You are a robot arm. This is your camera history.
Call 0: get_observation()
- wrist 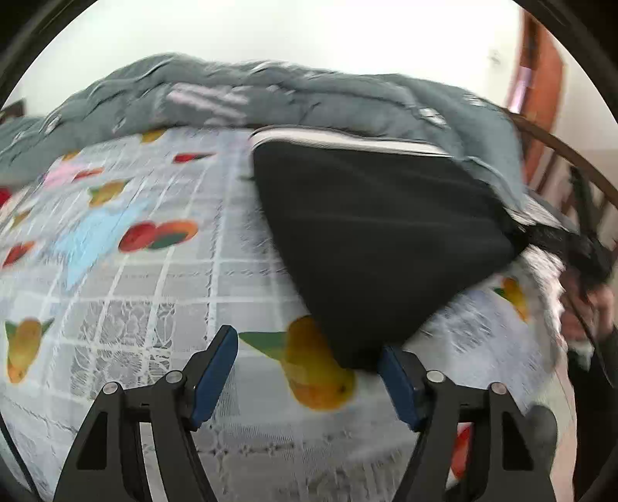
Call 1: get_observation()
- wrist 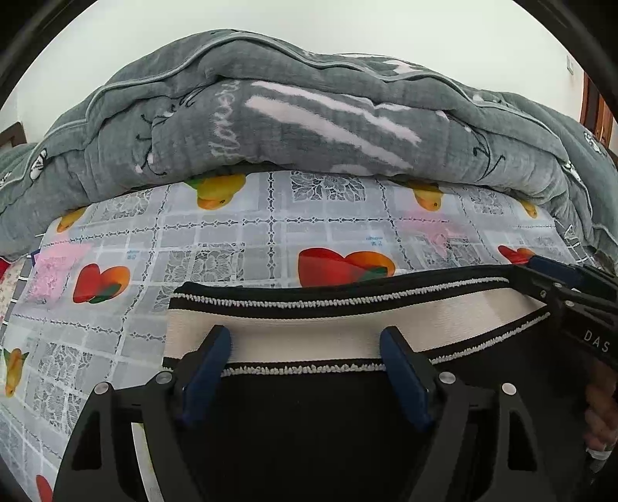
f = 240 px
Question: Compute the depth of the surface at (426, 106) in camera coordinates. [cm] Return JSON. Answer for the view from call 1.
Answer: {"answer_cm": 19.9}

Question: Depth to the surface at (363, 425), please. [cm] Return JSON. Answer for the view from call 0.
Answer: {"answer_cm": 9.7}

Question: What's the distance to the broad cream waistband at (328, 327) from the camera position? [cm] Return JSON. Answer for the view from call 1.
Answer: {"answer_cm": 11.4}

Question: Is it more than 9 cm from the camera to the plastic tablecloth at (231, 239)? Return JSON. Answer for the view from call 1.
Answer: {"answer": true}

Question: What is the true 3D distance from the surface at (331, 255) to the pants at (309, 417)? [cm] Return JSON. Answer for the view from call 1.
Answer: {"answer_cm": 13.1}

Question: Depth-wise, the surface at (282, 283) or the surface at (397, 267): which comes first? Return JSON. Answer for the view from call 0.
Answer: {"answer": "surface at (397, 267)"}

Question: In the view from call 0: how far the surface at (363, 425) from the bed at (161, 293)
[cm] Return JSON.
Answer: {"answer_cm": 14.0}

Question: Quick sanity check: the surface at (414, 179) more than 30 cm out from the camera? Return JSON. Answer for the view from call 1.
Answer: {"answer": false}

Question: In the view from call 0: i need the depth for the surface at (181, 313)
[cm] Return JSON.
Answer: {"answer_cm": 12.5}

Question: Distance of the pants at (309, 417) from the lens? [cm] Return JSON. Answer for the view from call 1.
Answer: {"answer_cm": 8.8}

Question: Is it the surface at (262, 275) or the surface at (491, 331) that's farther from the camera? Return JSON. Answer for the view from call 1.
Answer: {"answer": "surface at (262, 275)"}

